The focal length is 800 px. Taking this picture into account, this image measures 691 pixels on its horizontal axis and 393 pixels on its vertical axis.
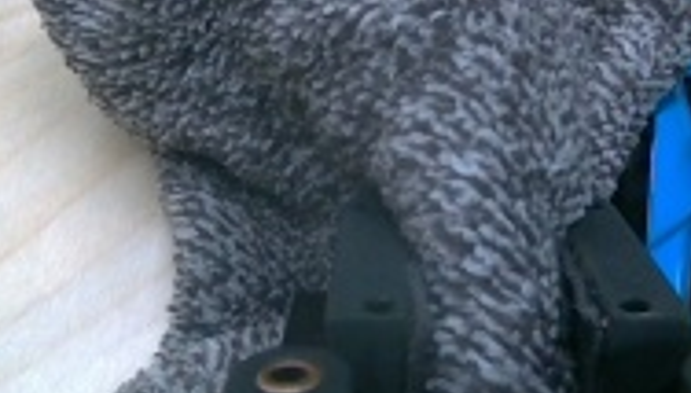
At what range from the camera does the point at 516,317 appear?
0.246 feet

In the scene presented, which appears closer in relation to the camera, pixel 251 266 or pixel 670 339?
pixel 670 339

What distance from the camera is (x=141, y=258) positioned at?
0.12 metres

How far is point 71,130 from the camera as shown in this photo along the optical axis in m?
0.13

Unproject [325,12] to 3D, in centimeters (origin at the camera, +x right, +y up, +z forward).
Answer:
(-0.2, 1.9, 8.5)

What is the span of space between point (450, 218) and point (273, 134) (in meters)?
0.03

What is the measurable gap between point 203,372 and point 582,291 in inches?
1.75

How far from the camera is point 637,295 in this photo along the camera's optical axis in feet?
0.24

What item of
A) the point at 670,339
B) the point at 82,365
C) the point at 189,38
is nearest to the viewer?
the point at 670,339

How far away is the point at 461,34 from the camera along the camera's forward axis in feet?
0.28

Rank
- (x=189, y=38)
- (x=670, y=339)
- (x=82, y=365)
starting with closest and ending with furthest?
1. (x=670, y=339)
2. (x=189, y=38)
3. (x=82, y=365)

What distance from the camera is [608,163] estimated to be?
95 millimetres

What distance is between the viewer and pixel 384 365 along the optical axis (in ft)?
0.24

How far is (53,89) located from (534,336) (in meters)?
0.09

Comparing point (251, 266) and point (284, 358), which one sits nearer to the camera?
point (284, 358)

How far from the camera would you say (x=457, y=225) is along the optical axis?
78 mm

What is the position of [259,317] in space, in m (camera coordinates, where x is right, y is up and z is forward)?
(-0.010, -0.015, 0.100)

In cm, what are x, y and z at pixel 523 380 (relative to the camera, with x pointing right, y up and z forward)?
(1.7, -1.7, 7.3)

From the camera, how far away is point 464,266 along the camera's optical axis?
0.253 feet

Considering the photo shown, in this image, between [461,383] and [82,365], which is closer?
[461,383]

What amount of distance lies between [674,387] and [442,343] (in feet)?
0.07
